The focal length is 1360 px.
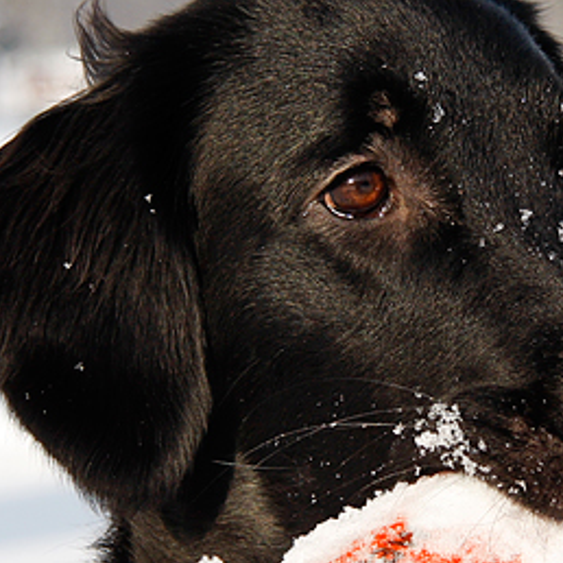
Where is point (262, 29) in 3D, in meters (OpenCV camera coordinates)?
(-0.03, -0.47, 2.56)

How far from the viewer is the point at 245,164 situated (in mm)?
2418

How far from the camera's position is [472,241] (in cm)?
224

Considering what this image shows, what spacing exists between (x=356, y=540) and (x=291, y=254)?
1.93 ft

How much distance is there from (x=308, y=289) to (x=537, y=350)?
17.2 inches

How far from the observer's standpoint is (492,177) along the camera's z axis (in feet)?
7.57

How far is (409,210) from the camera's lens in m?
2.27

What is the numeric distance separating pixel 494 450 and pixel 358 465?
32 cm

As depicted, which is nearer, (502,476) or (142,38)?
(502,476)

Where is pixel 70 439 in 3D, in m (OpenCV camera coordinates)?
(-0.35, 0.27, 2.30)

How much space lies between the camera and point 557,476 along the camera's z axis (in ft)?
6.17

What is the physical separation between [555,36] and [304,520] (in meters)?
1.51

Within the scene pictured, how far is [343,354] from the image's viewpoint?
2252 mm

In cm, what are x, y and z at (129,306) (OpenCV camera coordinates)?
(-26, 4, 233)

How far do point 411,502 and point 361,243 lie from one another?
0.48 m

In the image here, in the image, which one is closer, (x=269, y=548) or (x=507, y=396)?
(x=507, y=396)

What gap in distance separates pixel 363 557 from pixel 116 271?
732 mm

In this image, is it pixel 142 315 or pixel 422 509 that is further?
pixel 142 315

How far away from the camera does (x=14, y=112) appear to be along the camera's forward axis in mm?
74150

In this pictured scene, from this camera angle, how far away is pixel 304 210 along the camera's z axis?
2327 millimetres

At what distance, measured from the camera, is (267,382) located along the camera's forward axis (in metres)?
2.34
